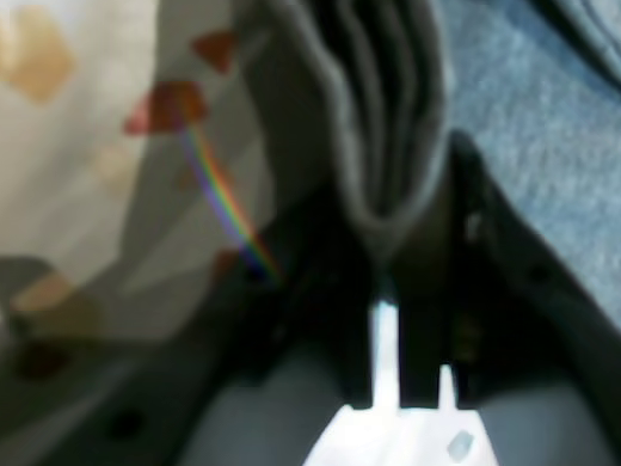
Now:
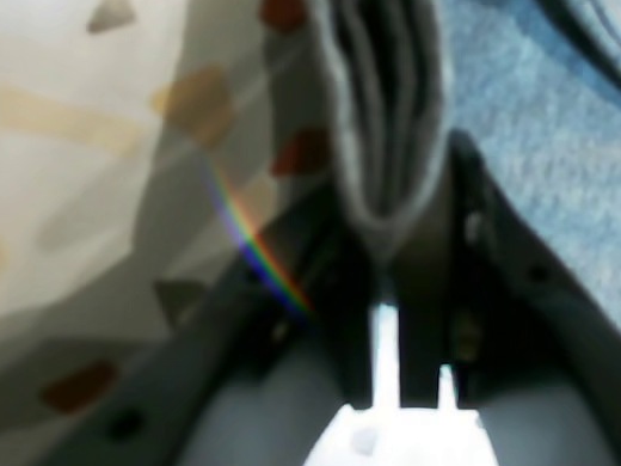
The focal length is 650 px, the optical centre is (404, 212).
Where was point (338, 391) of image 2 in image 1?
on the gripper
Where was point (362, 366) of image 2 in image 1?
on the gripper
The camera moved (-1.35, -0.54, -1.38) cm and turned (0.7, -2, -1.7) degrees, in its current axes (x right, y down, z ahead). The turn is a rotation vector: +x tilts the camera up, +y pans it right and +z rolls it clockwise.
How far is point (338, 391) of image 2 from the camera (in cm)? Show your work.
In image 1: it moves with the camera, so can't triangulate
Depth by eye: about 10.6 cm
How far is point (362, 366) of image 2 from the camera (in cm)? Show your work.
In image 1: it moves with the camera, so can't triangulate
Depth by eye: about 10.6 cm
